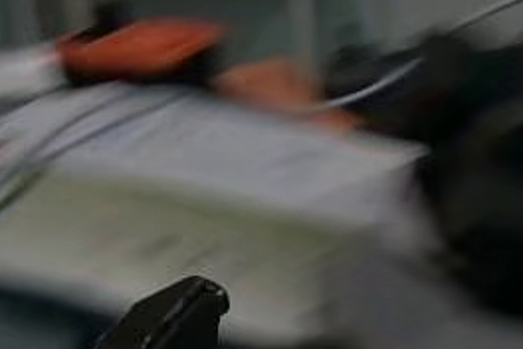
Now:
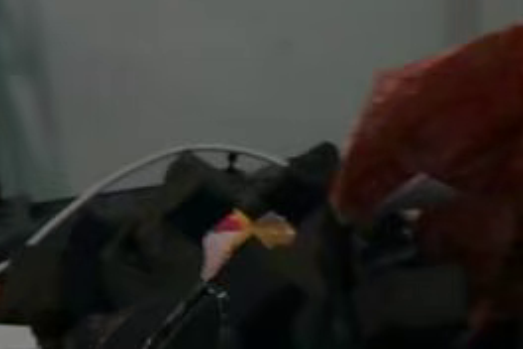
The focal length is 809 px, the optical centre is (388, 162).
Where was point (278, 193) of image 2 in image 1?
out of view
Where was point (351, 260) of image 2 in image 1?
out of view
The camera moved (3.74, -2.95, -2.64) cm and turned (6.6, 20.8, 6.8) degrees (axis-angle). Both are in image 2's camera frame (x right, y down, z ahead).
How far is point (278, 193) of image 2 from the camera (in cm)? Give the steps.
Same point in image 1: out of view, so can't triangulate
Estimated depth ~ 30.3 cm
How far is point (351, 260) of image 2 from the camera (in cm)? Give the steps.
Same point in image 1: out of view, so can't triangulate
Estimated depth ~ 29.2 cm
